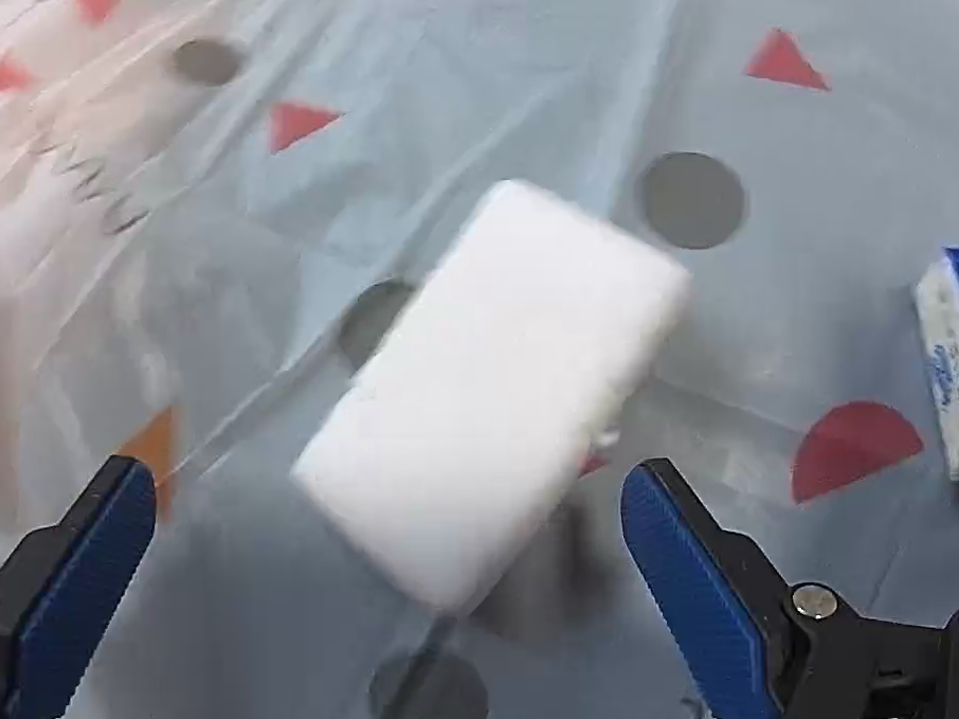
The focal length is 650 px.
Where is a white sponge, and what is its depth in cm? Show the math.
Pixel: (511, 360)
Edge pixels: (371, 561), (609, 224)
Apparent span = sqrt((609 - 371)^2 + (561 - 224)^2) = 413 px
Physical span: about 9.6 cm
Depth = focal length * physical span / apparent span = 650 * 9.6 / 413 = 15.1 cm
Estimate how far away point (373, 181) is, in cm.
20.3
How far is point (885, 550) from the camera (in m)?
0.116
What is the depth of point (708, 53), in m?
0.182
